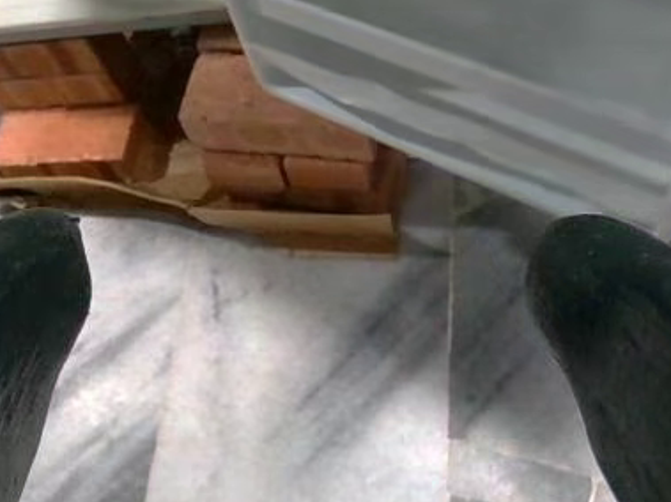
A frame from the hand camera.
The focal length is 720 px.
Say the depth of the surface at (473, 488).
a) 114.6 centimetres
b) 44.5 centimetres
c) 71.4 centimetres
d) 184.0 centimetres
c
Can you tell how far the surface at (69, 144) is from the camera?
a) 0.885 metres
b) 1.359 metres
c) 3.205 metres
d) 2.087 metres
a
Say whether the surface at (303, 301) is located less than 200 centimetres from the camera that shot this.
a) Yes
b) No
a
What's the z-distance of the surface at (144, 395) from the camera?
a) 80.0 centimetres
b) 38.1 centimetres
a
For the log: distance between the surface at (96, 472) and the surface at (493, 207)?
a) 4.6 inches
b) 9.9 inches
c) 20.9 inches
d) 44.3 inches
c
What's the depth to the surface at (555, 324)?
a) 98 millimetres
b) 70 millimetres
a
